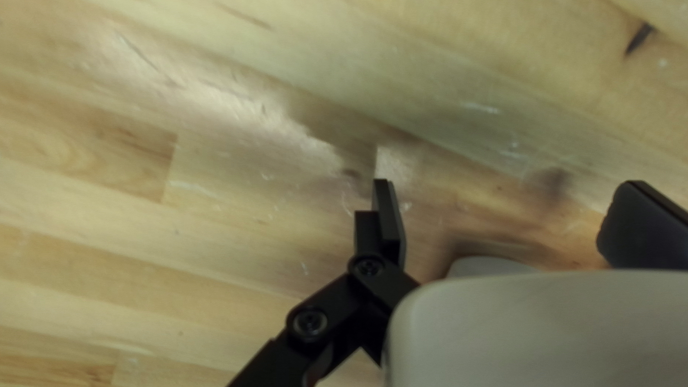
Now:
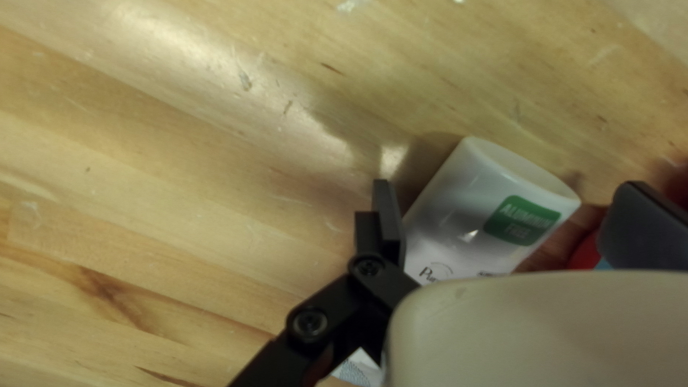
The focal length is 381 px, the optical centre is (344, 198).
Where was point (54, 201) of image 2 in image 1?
[154, 357]
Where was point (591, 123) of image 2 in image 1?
[568, 267]
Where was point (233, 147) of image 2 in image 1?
hidden
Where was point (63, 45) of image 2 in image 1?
[169, 264]
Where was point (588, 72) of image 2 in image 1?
[561, 239]
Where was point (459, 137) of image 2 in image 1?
hidden
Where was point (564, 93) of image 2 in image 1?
[545, 252]
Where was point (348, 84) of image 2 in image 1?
hidden
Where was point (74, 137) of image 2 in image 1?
[173, 316]
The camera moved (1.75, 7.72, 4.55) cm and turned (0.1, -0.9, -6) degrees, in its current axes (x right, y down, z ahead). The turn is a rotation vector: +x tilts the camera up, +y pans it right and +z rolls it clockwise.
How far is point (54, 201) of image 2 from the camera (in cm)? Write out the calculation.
Match in image 1: (154, 357)
Lens distortion: small
Without the rotation = (154, 357) rotated by (-0.1, 0.9, 6) degrees = (146, 336)
Parallax in y = 336 − 201 = 135 px
Pixels from centre = 336 − 198 = 138 px
Depth = (focal length × move down − pixels from centre × move ahead) / parallax = (381 × 7.72 − 138 × 4.55) / 135 = (2941.32 − 627.9) / 135 = 2313.42 / 135 = 17.1 cm
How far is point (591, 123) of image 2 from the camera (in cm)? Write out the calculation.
Match in image 1: (568, 267)
Lens distortion: small
Without the rotation = (568, 267) rotated by (-0.1, 0.9, 6) degrees = (568, 292)
Parallax in y = 292 − 123 = 169 px
Pixels from centre = 292 − 198 = 94 px
Depth = (focal length × move down − pixels from centre × move ahead) / parallax = (381 × 7.72 − 94 × 4.55) / 169 = (2941.32 − 427.7) / 169 = 2513.62 / 169 = 14.9 cm
